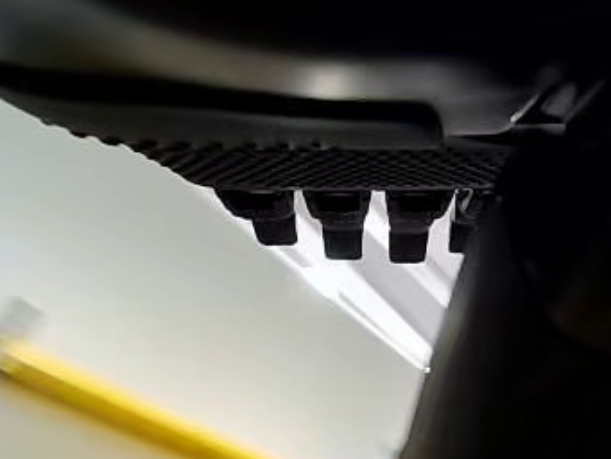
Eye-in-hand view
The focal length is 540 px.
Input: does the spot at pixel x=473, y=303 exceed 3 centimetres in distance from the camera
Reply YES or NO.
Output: YES
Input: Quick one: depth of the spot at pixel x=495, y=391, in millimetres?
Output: 63 millimetres
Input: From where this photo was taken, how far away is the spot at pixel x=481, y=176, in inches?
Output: 2.9 inches
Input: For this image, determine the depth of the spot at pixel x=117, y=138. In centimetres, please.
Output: 7.3 centimetres
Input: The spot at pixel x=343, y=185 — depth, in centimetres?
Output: 9.0 centimetres
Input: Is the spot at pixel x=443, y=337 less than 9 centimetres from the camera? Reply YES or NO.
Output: YES
